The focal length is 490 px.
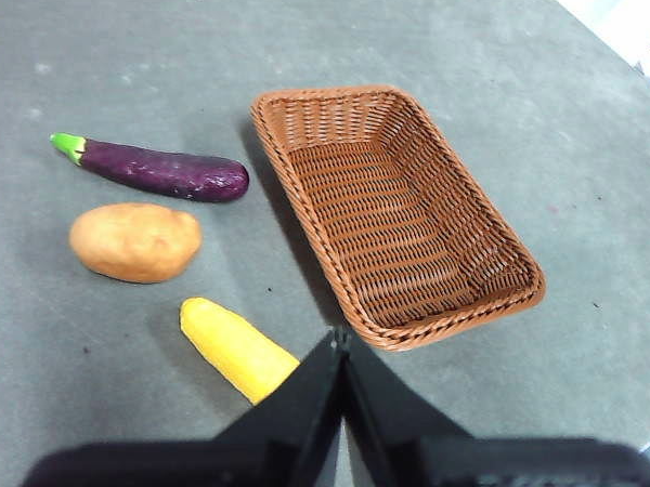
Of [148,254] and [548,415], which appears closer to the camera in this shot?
[148,254]

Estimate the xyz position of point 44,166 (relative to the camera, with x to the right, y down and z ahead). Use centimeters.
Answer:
(-25.1, -6.9, 45.2)

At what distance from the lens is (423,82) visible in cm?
70.0

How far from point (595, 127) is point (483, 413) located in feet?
1.77

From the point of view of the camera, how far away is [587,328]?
0.49 meters

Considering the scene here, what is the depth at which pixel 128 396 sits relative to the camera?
0.35 metres

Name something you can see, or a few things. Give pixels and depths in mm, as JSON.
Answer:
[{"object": "eggplant", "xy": [160, 172], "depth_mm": 442}, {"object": "basket", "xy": [389, 222], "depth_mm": 508}]

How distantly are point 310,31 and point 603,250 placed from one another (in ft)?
1.60

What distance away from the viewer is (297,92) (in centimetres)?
50.8

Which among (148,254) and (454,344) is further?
(454,344)

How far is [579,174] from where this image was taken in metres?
0.66

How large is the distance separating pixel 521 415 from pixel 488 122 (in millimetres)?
412

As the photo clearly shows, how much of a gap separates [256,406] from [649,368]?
52.5 centimetres

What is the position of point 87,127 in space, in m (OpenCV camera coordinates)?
(-0.233, -0.114, 0.494)

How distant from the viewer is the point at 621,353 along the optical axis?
48.5 cm

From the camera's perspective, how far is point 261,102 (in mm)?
483

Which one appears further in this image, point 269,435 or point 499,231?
point 499,231

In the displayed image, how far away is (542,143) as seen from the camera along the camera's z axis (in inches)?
26.66
